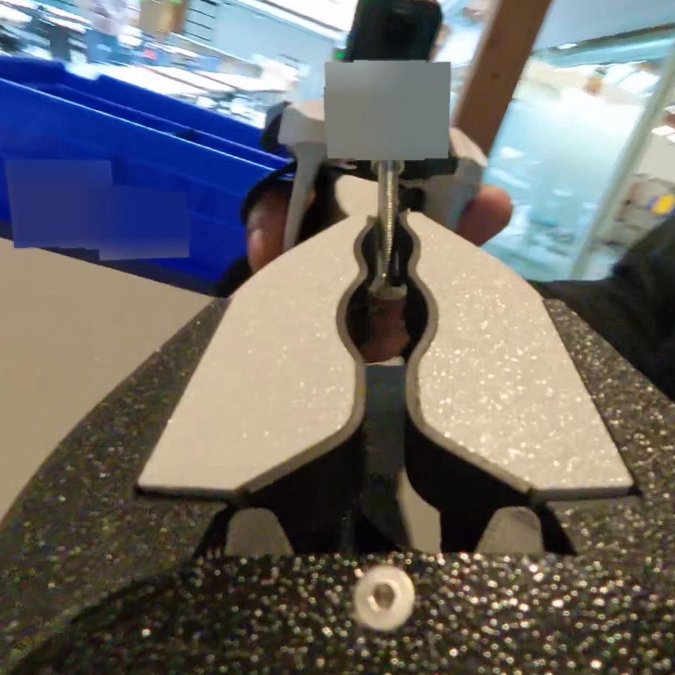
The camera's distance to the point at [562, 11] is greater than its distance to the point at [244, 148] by 347.9 cm.
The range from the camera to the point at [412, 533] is 24.4 cm.
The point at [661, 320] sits 35.9 cm from the camera.
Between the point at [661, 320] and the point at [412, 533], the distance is 26.3 cm.
